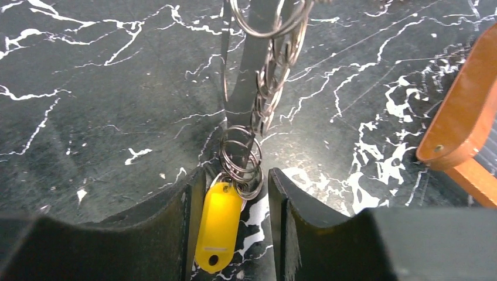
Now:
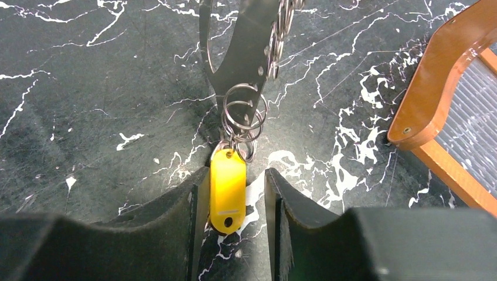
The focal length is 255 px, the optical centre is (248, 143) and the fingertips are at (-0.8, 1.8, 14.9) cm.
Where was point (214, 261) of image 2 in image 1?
[214, 280]
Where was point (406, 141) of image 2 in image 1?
[437, 160]
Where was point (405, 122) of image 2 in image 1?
[439, 137]
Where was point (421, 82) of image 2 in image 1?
[462, 92]
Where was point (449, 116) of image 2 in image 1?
[493, 131]
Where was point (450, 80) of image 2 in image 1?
[495, 91]
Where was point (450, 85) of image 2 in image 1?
[495, 96]
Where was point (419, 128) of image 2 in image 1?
[454, 146]
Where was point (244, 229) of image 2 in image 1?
[248, 249]
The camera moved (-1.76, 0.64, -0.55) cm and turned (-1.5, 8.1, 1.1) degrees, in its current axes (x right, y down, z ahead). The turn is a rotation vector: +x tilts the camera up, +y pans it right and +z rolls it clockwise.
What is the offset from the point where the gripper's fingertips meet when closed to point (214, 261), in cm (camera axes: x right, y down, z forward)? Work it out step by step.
In image 1: (214, 280)
Lens distortion: small
Without the rotation = (214, 280) rotated by (1.5, -8.1, -1.1) degrees = (180, 276)
Disparity in x = 180 - 214 = -34 px
Pixels from centre = 180 - 248 = -68 px
Depth = (focal length * move right - pixels from centre * move ahead) / disparity = (255 * (-1.76) - (-68) * (-0.55)) / (-34) = (-448.8 - 37.4) / (-34) = -486.2 / (-34) = 14.3 cm
Right of the camera = (x - centre x) * depth / focal length = (214 - 248) * 14.3 / 255 = -1.9 cm
Down from the camera = (y - centre y) * depth / focal length = (261 - 143) * 14.3 / 255 = 6.6 cm
From the fingertips = (right, down, depth) - fingertips = (-1.9, 6.6, 14.3) - (-0.8, 1.8, 14.9) = (-1.1, 4.8, -0.6) cm
Between the fingers? no
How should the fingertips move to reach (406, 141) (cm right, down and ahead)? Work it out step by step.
In image 1: (437, 160)
Lens distortion: small
Without the rotation = (437, 160) rotated by (1.5, -8.1, -1.1) degrees = (386, 149)
Disparity in x = 386 - 406 = -20 px
Pixels from centre = 386 - 248 = 138 px
Depth = (focal length * move right - pixels from centre * move ahead) / disparity = (255 * (-1.76) - 138 * (-0.55)) / (-20) = (-448.8 - (-75.9)) / (-20) = -372.9 / (-20) = 18.6 cm
Right of the camera = (x - centre x) * depth / focal length = (406 - 248) * 18.6 / 255 = 11.5 cm
Down from the camera = (y - centre y) * depth / focal length = (141 - 143) * 18.6 / 255 = -0.1 cm
From the fingertips = (right, down, depth) - fingertips = (11.5, -0.1, 18.6) - (-0.8, 1.8, 14.9) = (12.3, -1.9, 3.7) cm
Between the fingers? no
